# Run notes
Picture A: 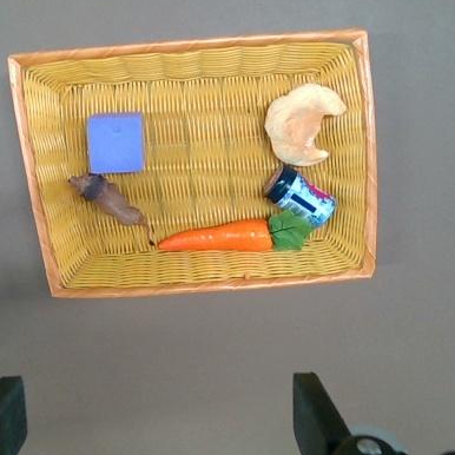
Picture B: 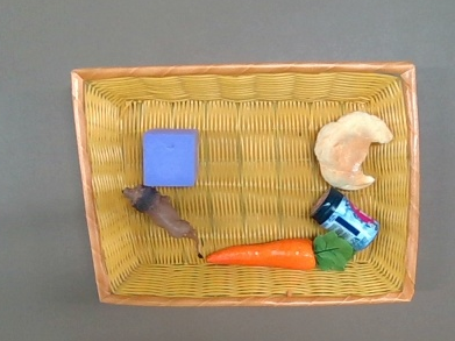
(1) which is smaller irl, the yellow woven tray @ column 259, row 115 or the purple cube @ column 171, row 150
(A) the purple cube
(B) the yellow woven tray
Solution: A
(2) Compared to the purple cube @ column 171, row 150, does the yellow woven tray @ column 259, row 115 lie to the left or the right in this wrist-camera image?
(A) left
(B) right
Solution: B
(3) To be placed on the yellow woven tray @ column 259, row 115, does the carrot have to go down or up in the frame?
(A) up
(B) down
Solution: A
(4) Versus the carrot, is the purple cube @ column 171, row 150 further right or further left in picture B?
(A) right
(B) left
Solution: B
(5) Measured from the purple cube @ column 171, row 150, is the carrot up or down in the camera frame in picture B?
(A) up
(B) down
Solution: B
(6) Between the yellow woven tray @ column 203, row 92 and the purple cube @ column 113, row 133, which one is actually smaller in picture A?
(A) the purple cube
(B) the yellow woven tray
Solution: A
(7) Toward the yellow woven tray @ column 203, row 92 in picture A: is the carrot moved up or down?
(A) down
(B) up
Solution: B
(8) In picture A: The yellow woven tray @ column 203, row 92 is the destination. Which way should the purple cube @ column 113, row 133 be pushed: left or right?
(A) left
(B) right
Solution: B
